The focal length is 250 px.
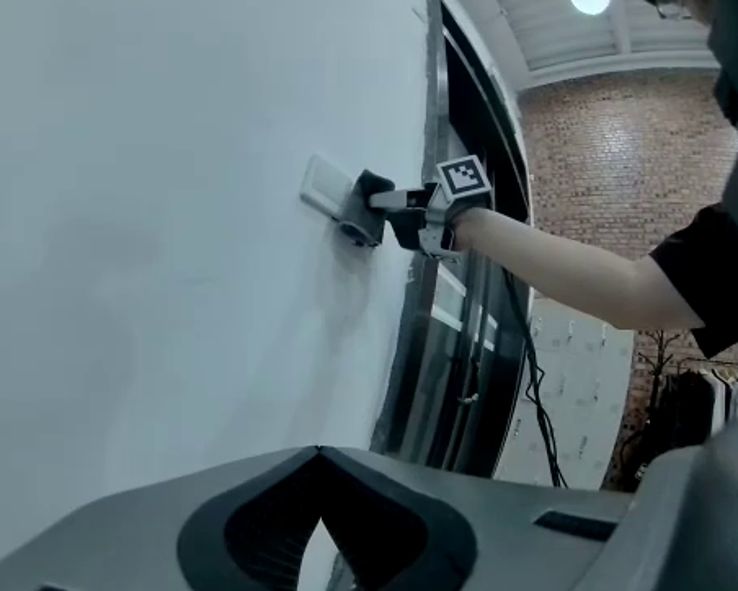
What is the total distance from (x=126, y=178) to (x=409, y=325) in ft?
1.705

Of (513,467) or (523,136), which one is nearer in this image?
(513,467)

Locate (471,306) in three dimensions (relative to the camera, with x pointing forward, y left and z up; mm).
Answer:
(1276, -535, -52)

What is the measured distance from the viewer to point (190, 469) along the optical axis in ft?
0.685

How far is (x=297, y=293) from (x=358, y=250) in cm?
14.6

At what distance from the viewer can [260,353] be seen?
0.953 ft

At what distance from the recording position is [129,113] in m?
0.158

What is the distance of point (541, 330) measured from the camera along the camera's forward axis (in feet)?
6.096

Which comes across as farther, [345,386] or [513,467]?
[513,467]

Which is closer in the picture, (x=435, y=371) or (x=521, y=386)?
(x=435, y=371)

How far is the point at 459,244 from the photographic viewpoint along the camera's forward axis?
0.365 metres

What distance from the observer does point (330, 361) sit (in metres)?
0.383

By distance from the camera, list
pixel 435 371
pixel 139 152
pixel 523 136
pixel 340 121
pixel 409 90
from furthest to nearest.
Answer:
pixel 523 136 > pixel 435 371 > pixel 409 90 > pixel 340 121 > pixel 139 152

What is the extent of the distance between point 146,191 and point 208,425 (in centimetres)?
28.0

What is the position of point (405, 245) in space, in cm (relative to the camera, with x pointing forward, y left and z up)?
(43.0, -6.5, 8.7)

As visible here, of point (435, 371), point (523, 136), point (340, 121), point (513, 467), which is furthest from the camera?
point (523, 136)

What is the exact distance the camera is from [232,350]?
0.262 metres

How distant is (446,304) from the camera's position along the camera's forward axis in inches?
44.06

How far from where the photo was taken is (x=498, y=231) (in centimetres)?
34.3

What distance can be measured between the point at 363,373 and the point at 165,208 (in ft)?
1.305

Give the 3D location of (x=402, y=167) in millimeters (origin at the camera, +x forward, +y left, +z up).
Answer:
(542, -83, 294)

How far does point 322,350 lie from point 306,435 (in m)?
0.140

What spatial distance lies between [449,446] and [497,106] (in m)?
2.236
